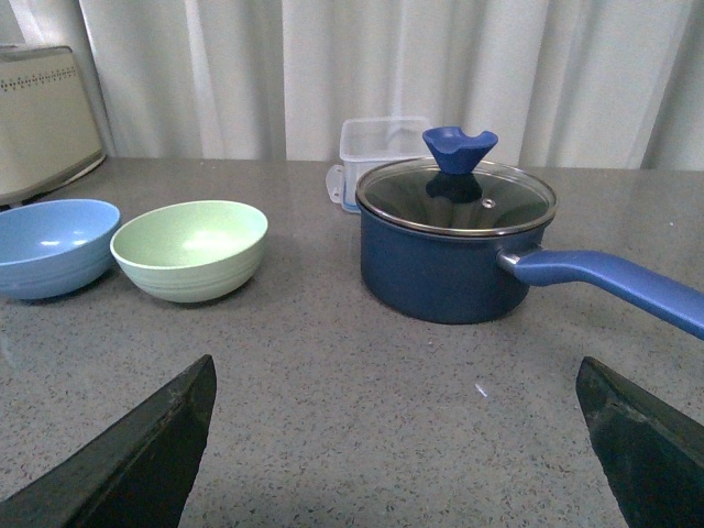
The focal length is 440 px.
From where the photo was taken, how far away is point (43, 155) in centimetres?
61.2

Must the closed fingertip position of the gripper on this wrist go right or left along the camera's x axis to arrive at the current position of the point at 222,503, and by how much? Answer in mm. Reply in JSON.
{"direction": "left", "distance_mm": 77}

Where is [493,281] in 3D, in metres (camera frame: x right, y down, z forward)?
(0.108, 0.009, 0.336)

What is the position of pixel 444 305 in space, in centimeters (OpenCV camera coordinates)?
(7.4, 2.9, 35.0)

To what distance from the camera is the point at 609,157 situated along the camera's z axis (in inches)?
28.33

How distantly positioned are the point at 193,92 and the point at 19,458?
2.015 feet

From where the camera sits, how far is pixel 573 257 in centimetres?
27.5

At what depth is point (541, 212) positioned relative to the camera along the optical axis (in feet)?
1.104

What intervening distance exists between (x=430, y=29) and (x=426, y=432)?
580mm

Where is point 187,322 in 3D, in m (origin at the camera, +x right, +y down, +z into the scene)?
(-0.138, 0.045, 0.366)

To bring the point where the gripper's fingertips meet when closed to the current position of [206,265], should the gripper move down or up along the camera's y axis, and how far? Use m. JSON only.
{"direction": "up", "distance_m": 0.025}

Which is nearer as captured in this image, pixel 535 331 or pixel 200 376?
pixel 200 376

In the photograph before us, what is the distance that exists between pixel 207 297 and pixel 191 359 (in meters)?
0.062

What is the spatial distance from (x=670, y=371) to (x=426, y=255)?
0.195 meters

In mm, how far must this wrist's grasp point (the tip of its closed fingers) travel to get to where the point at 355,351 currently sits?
238

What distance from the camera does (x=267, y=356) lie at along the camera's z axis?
13.01 inches

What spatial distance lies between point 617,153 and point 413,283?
57.0 centimetres

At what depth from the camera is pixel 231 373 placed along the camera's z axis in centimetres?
31.4

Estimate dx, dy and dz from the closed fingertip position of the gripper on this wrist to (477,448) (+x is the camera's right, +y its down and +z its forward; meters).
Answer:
(0.067, 0.084, 0.159)

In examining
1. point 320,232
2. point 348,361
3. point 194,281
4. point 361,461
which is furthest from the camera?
point 320,232

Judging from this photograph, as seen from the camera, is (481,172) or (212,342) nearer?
(212,342)

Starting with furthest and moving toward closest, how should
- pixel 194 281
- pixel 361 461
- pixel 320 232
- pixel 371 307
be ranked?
pixel 320 232, pixel 371 307, pixel 194 281, pixel 361 461

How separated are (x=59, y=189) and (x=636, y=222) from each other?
805 millimetres

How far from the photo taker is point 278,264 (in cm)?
44.9

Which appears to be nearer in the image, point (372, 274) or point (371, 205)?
point (371, 205)

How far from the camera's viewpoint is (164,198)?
62.1cm

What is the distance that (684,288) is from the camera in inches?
9.12
